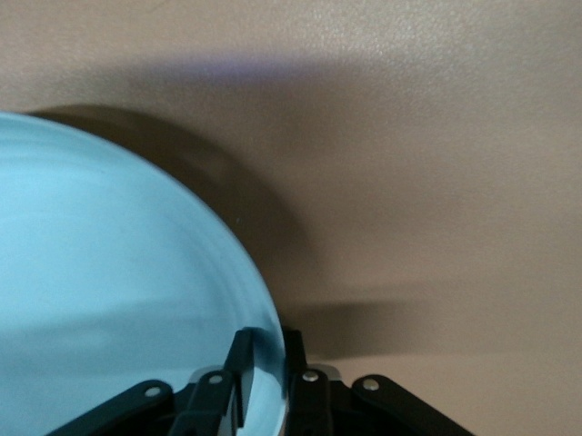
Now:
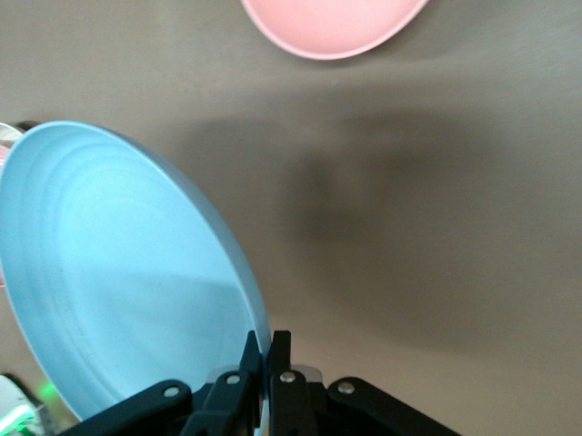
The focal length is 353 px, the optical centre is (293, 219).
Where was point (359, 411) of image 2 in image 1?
on the gripper
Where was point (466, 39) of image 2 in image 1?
out of view
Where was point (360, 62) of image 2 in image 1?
out of view
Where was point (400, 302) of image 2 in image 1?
out of view
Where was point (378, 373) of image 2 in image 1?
out of view
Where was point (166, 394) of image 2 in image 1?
on the gripper
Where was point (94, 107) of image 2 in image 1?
out of view
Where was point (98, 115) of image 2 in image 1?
out of view
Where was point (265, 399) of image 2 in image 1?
on the gripper
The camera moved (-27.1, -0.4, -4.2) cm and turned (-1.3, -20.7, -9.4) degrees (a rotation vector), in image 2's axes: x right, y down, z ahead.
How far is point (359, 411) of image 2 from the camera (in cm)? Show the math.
Match in image 1: it moves with the camera, so can't triangulate
Estimated depth ≈ 9.8 cm
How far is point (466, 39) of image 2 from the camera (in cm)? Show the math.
Match in image 1: out of view, so can't triangulate
Estimated depth ≈ 22.7 cm
